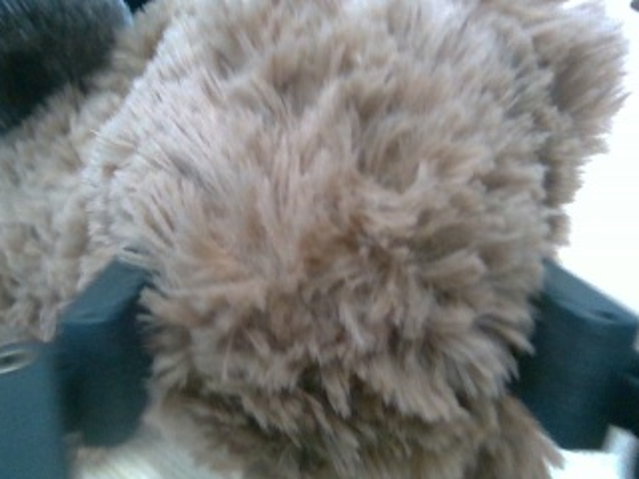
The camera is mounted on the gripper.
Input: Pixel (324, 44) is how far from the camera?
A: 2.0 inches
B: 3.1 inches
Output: B
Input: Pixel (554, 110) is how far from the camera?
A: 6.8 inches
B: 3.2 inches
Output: B
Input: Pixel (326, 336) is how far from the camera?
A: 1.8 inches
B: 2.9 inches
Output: B
